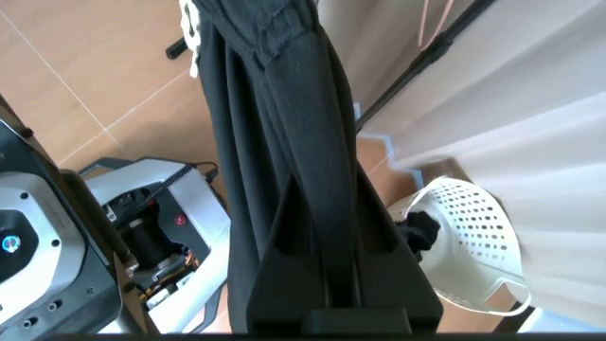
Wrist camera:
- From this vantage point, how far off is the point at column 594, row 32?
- 0.519 m
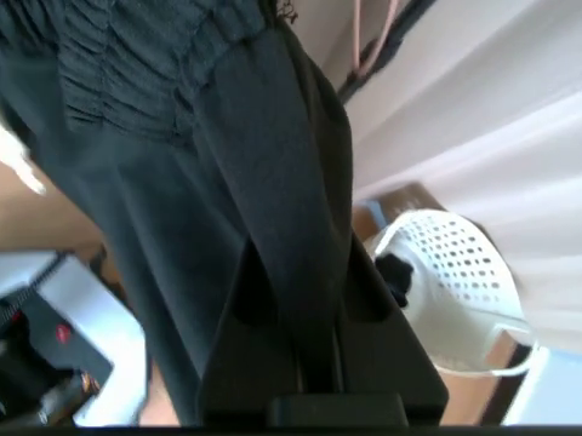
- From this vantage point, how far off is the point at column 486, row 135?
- 0.724 m
